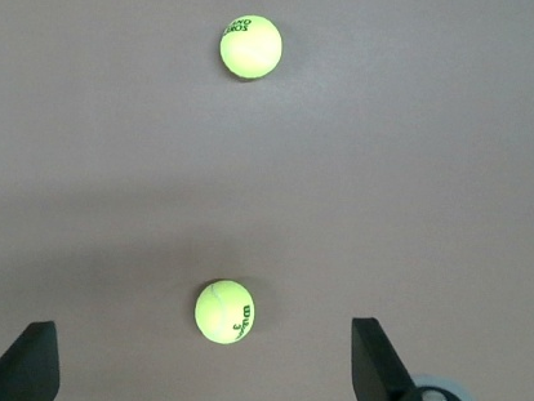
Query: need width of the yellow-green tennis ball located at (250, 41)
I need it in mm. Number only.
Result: 64
